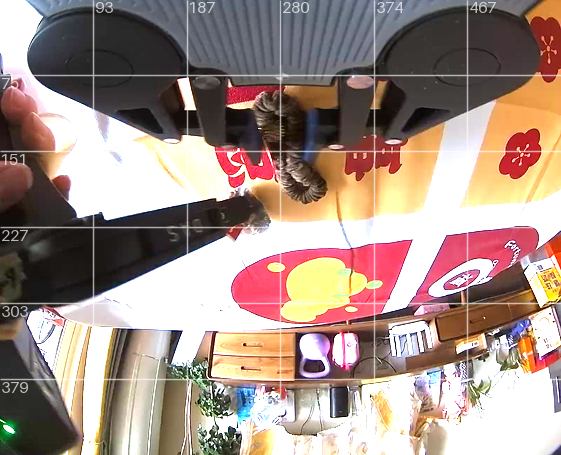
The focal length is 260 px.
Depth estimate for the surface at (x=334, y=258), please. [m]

0.252

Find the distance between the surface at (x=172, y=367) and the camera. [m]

1.338

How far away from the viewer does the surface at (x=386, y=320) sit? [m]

1.320

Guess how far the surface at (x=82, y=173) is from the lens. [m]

0.172

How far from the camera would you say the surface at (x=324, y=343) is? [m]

1.310

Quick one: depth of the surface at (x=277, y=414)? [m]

1.171

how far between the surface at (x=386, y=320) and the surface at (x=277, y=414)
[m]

0.812

